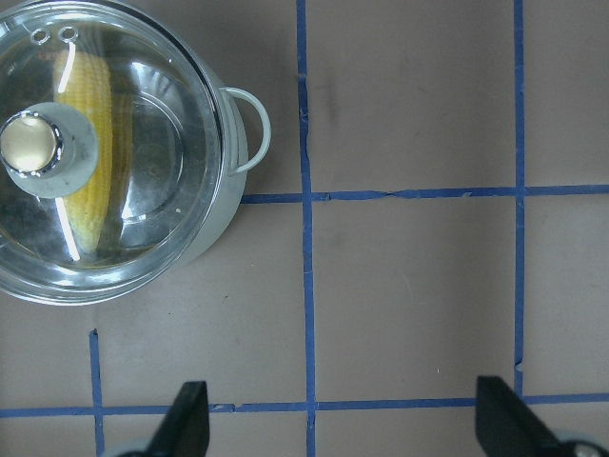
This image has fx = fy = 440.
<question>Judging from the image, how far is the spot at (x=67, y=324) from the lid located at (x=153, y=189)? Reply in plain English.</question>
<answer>Going straight from the spot at (x=67, y=324) to the lid located at (x=153, y=189) covers 20.0 cm.</answer>
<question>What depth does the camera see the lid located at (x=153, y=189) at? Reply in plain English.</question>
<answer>In camera coordinates, the lid located at (x=153, y=189) has a depth of 43.7 cm.</answer>
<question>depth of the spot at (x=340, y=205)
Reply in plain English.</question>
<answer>The spot at (x=340, y=205) lies at roughly 48.7 cm from the camera.</answer>
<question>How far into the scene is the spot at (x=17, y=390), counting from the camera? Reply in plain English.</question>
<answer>The spot at (x=17, y=390) is at a depth of 50.3 cm.</answer>
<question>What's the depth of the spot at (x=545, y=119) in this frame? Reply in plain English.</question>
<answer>The image puts the spot at (x=545, y=119) at a depth of 48.0 cm.</answer>
